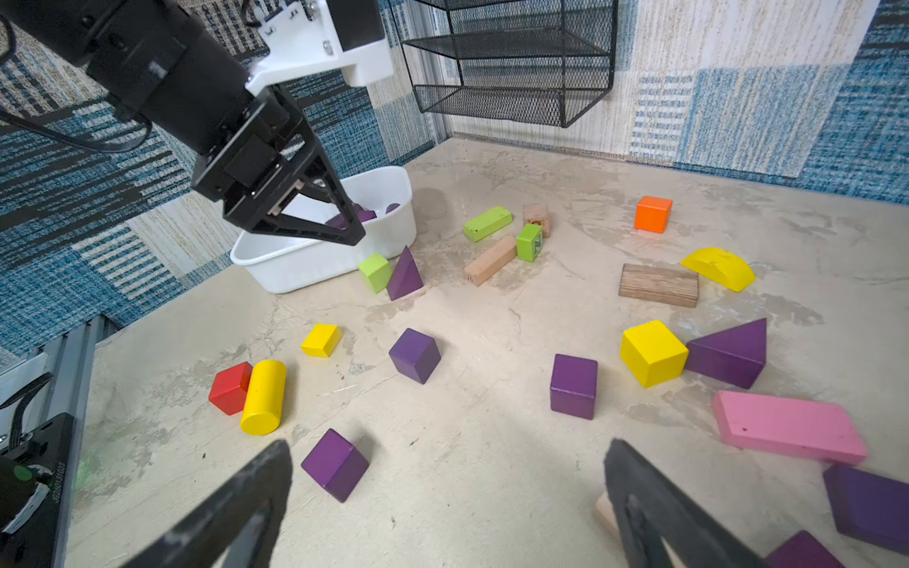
### To get the pink bar farther from the gripper, should someone slide it left or right in the camera image? Format: JSON
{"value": "right"}

### When shrinking the frame from the left edge only, which survives the crop longest, the purple cube near column 333, row 464 or the yellow cube near column 655, row 353? Format: JSON
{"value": "the yellow cube"}

### Holding the gripper still, which way must the yellow cube near column 655, row 353 be shifted, left or right as the camera sees it, to end up at the gripper? Format: JSON
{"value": "left"}

### From the camera, which is not to the left of the other, the pink bar or the purple cube near column 333, row 464? Format: JSON
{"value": "the pink bar"}

